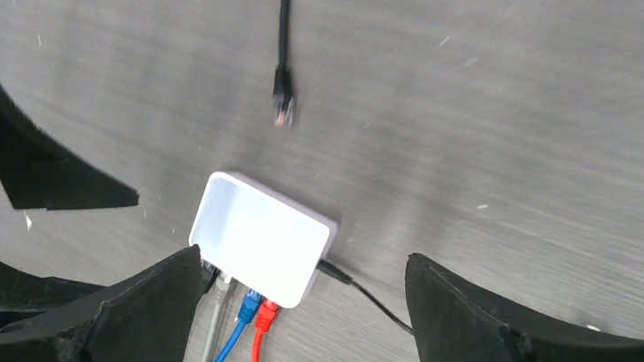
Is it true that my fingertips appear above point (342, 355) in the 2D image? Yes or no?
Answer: Yes
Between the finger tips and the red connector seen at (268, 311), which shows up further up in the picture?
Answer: The finger tips
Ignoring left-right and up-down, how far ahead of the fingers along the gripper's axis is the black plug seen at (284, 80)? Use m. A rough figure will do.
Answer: 0.16 m
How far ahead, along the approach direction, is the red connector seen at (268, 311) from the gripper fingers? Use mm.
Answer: 49 mm
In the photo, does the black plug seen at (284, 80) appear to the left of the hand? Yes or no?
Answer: Yes
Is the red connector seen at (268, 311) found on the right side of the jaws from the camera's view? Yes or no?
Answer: No
